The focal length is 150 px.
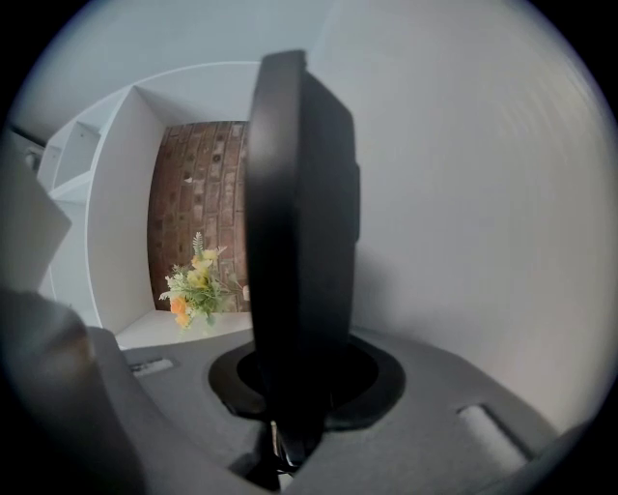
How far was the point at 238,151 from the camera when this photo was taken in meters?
0.512

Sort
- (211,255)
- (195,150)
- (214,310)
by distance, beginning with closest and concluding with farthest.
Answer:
(214,310), (211,255), (195,150)

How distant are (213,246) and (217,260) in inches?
2.27

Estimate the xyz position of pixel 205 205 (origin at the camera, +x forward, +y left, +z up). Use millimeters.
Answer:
(484, 409, 164)

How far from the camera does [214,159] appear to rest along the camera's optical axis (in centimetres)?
48.4

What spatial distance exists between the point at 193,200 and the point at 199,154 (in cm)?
20.8

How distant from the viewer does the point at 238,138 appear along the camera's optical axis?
1.664 ft

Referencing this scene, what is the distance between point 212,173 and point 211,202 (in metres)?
0.124

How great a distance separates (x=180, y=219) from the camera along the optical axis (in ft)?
1.482

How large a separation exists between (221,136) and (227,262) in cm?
54.5

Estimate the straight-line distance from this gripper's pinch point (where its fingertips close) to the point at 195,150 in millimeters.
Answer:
753

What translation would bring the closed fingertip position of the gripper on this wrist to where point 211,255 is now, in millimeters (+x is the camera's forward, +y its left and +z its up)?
(242, 257, 31)

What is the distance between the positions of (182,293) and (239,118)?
0.624 meters

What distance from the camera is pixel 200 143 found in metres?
0.458

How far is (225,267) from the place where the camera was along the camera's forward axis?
0.514 meters

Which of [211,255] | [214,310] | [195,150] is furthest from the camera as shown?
[195,150]

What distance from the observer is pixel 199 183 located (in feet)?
1.545

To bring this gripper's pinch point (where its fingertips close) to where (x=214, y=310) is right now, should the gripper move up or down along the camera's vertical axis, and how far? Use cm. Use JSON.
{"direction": "down", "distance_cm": 8.7}

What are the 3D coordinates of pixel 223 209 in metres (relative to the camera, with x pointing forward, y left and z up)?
(0.507, 0.337, 0.149)

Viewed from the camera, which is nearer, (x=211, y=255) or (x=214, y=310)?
(x=214, y=310)

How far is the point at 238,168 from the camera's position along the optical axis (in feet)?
1.697

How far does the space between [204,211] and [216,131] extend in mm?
370

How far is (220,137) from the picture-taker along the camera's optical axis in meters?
0.484

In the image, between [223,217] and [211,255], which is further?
[223,217]

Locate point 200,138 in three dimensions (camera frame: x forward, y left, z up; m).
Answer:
(0.455, 0.479, 0.474)
